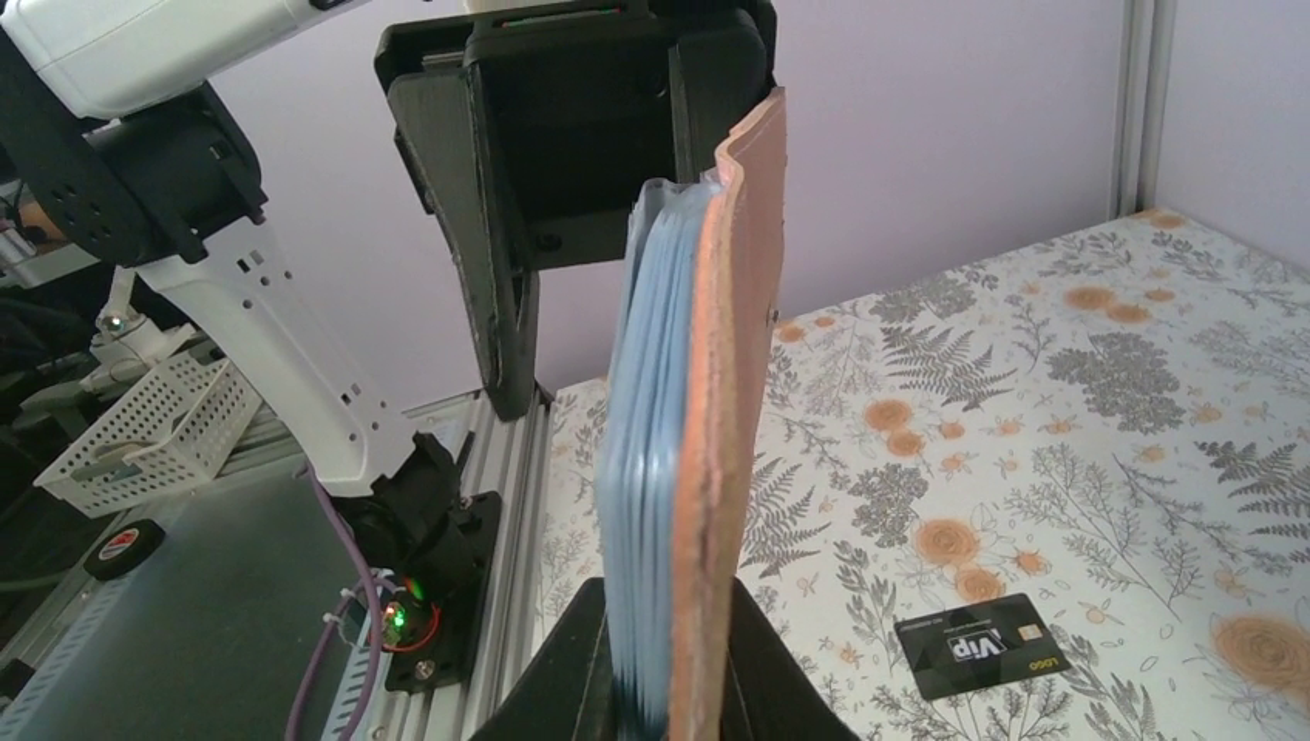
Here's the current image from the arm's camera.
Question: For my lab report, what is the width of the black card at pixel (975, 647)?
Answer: 4.9 cm

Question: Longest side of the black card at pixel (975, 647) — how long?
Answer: 8.5 cm

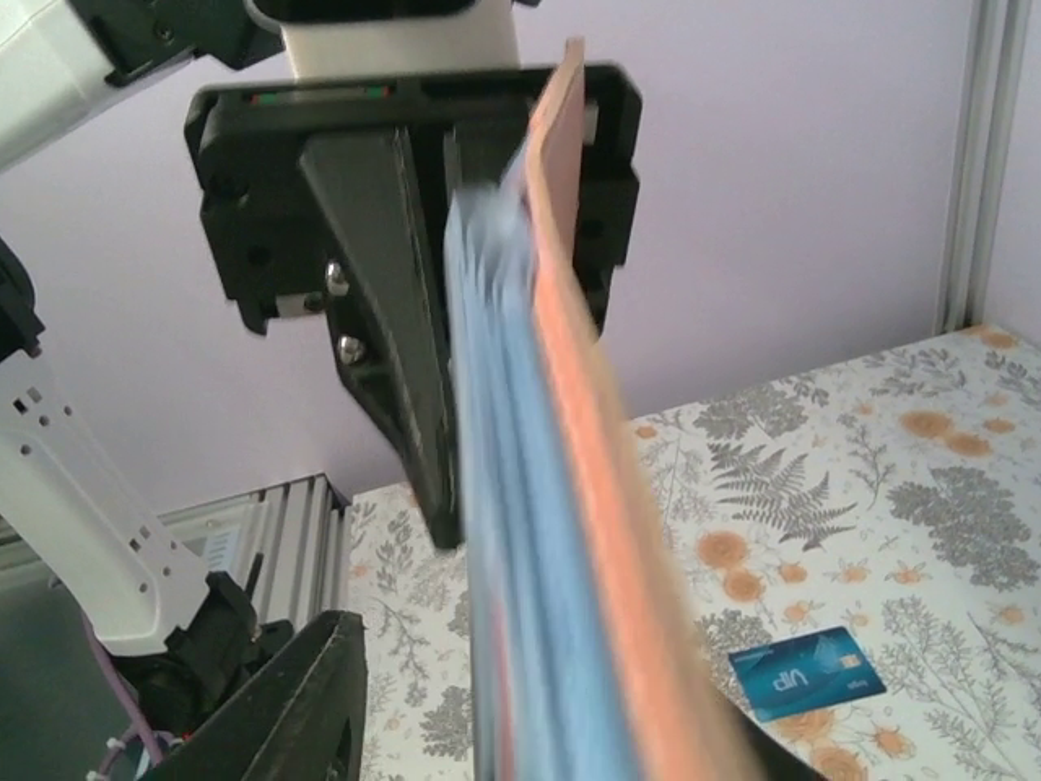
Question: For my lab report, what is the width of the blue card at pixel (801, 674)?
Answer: 4.9 cm

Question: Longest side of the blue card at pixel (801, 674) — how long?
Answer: 8.4 cm

